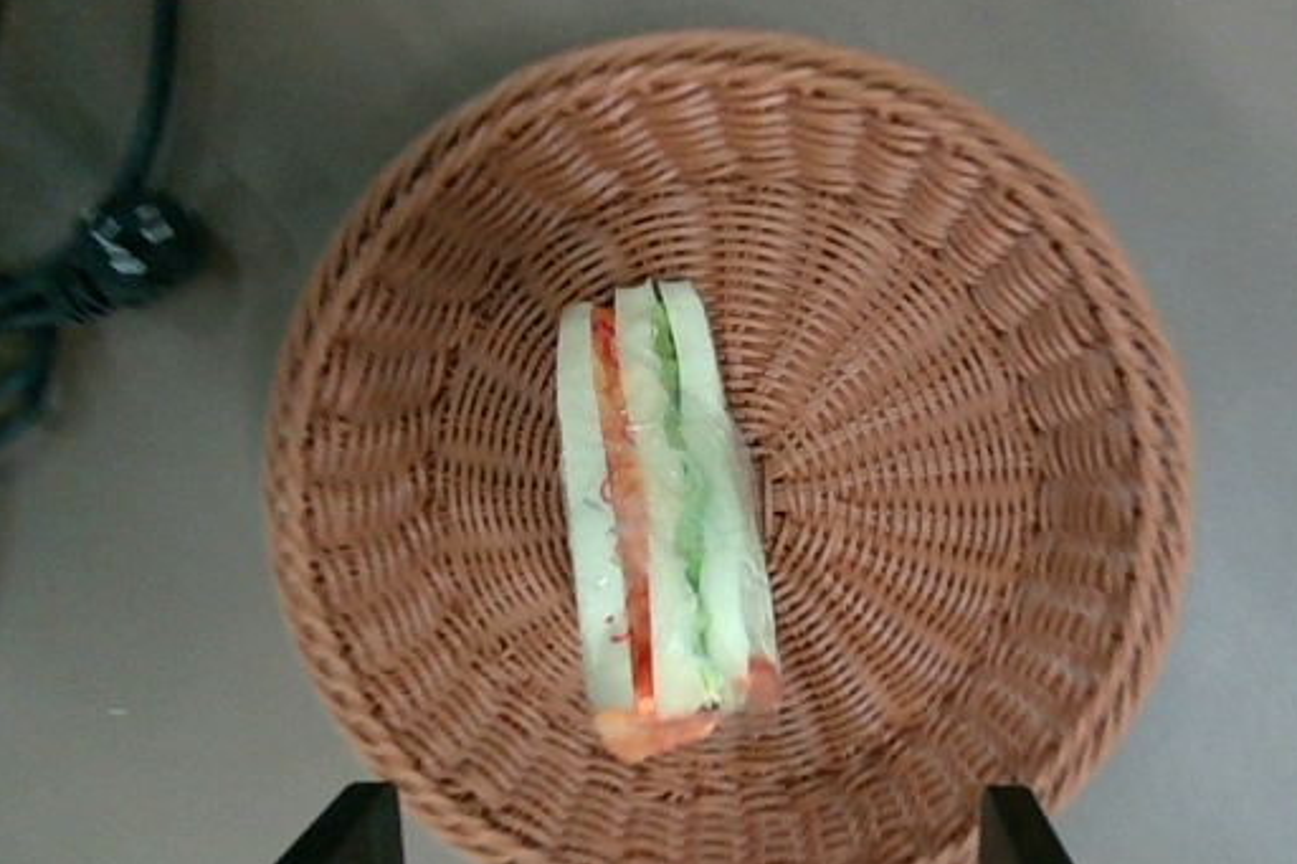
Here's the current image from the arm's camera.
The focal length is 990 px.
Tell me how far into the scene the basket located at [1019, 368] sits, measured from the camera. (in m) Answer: The basket located at [1019, 368] sits about 0.339 m away.
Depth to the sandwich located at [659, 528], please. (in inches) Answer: It's 10.6 in away.
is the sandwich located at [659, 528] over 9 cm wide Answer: No.
